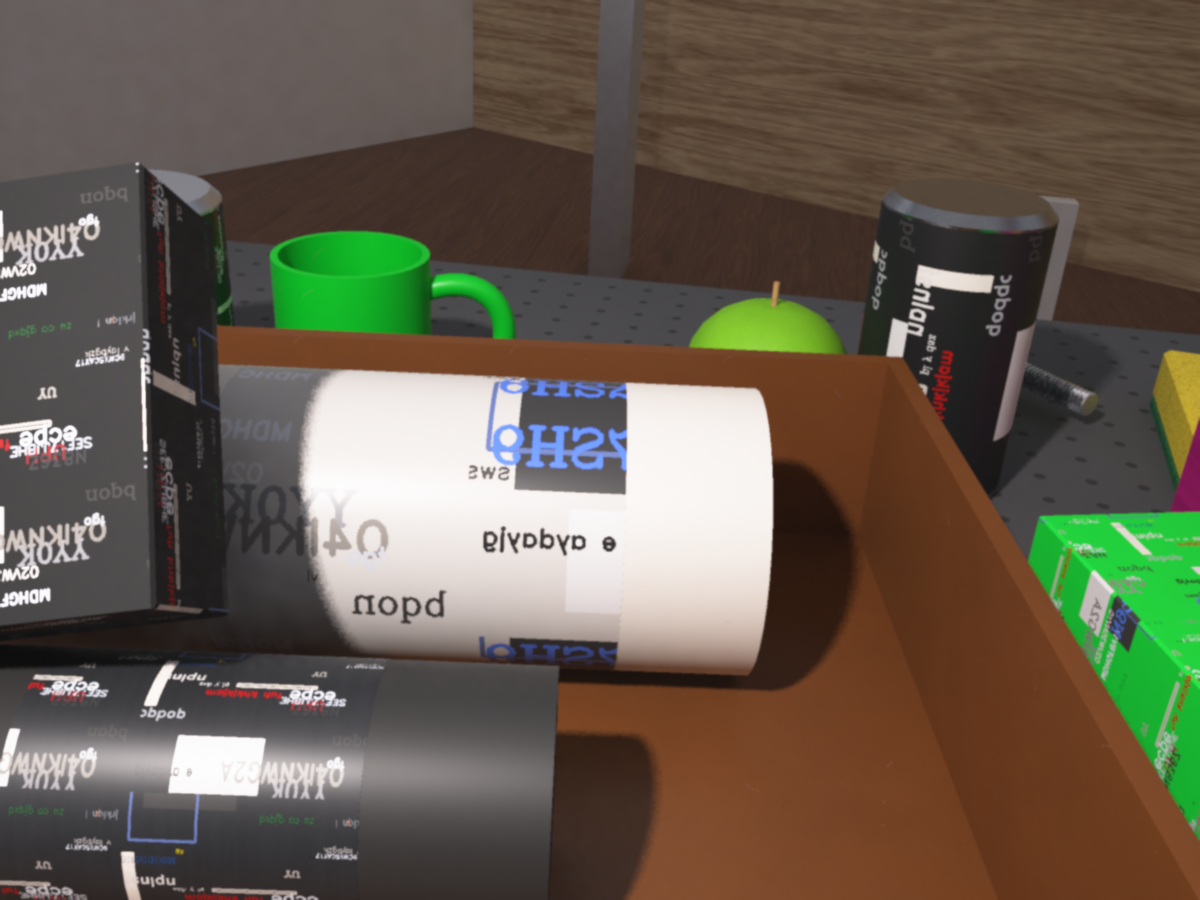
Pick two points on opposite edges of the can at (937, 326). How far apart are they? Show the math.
Physical size ≈ 6.4 cm
Edge pixels: (864, 310), (1029, 348)
Apparent size = sqrt((1029 - 864)^2 + (348 - 310)^2) = 169 px
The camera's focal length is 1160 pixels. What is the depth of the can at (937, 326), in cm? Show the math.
Distance = focal length * physical size / apparent size = 1160 * 6.4 / 169 = 43.9 cm
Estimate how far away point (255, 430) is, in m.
0.318
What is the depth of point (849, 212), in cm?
344.7
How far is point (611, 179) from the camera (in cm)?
260.7
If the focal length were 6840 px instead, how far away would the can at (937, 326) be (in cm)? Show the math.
Distance = focal length * physical size / apparent size = 6840 * 6.4 / 169 = 259.0 cm
